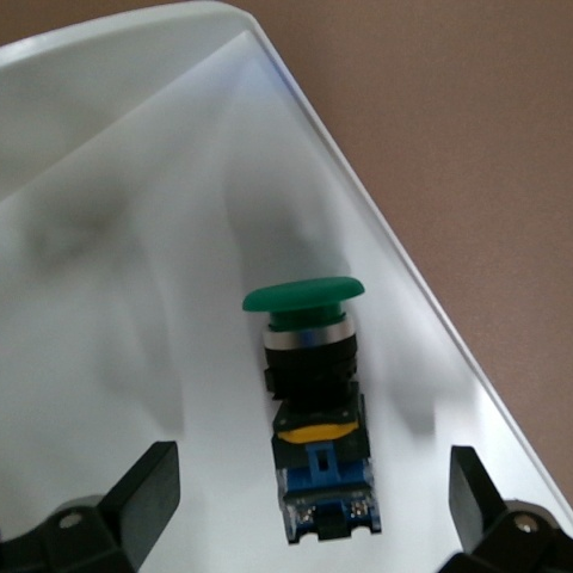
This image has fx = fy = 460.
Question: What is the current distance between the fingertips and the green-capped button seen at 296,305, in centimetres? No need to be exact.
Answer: 6

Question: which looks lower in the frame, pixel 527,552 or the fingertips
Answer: pixel 527,552

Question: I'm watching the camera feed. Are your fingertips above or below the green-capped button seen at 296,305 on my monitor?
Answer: below

